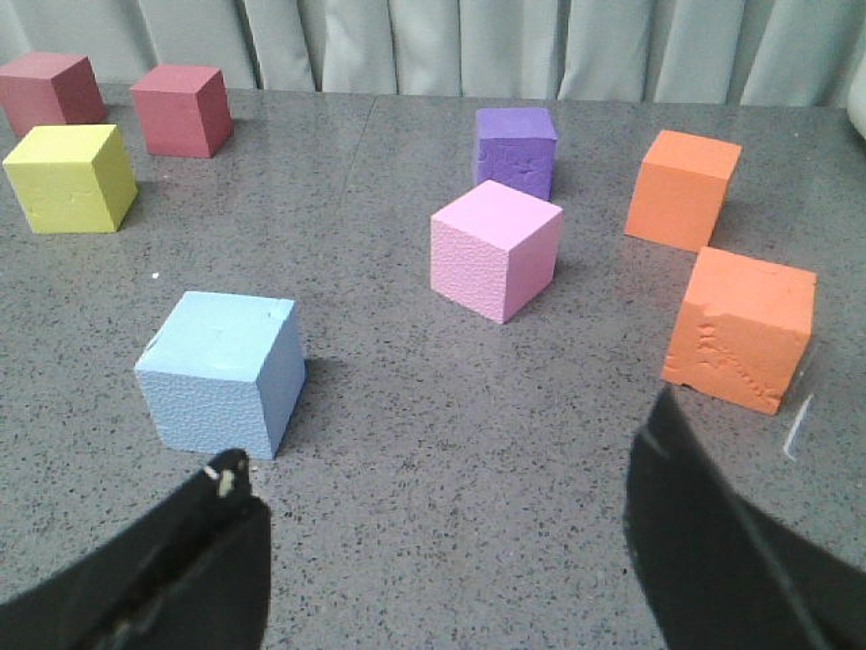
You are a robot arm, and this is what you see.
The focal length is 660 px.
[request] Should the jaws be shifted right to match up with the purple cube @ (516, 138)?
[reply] yes
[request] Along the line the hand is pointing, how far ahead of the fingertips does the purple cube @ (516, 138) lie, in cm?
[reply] 42.6
